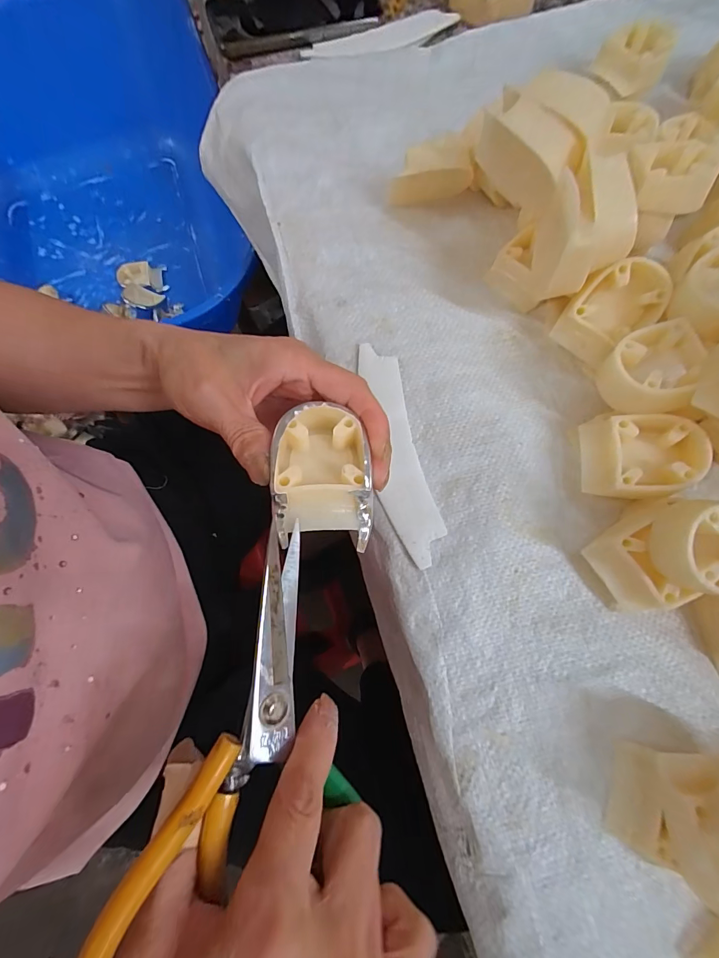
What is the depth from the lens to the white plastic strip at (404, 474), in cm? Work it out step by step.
Edges: (363, 344), (428, 567)
Physical size parallel to the image plane: about 15.6 cm
Apparent size = sqrt((428 - 363)^2 + (567 - 344)^2) = 232 px
Focal length: about 390 px
Distance = focal length * physical size / apparent size = 390 * 15.6 / 232 = 26.2 cm
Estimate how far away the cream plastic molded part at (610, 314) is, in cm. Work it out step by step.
Edges: (562, 347), (663, 267)
Physical size parallel to the image plane: about 8.7 cm
Apparent size = sqrt((663 - 562)^2 + (347 - 267)^2) = 129 px
Distance = focal length * physical size / apparent size = 390 * 8.7 / 129 = 26.3 cm
